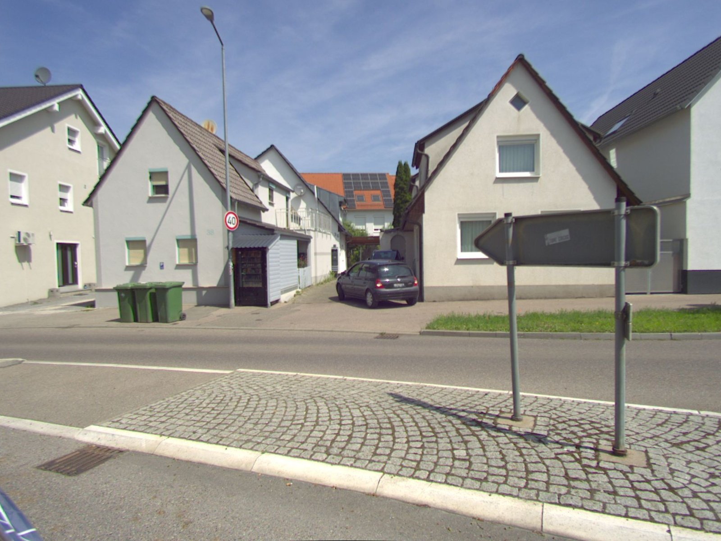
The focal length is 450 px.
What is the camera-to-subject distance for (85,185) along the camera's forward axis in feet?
72.2

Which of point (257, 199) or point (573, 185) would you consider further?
point (257, 199)

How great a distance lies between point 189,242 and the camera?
15.5 meters

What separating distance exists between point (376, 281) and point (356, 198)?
3854 centimetres

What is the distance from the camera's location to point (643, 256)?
121 inches

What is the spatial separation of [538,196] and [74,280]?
20779mm

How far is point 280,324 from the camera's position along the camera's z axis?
11331 mm

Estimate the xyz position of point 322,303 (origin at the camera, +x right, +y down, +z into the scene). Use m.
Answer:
(-1.34, 1.13, 15.89)

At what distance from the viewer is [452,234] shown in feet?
48.7

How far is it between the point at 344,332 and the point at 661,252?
7399 mm

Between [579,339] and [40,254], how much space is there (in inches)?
811

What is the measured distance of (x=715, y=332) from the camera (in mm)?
8296

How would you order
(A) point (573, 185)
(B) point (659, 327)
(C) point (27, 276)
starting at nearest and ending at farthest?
(B) point (659, 327)
(A) point (573, 185)
(C) point (27, 276)

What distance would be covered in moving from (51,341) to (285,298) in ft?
24.2

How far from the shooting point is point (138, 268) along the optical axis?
15637 millimetres

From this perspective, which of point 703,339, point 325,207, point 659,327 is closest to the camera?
point 703,339

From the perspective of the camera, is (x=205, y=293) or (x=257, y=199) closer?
(x=205, y=293)

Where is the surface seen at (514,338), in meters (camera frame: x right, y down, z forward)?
(2.94, 1.26, 8.66)

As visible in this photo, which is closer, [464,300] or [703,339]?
[703,339]

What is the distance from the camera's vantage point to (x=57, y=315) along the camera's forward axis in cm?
1493

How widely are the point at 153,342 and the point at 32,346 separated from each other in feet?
8.38

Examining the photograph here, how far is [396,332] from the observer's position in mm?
9571

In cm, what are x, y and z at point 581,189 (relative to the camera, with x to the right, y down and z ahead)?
(703, -253, 1456)
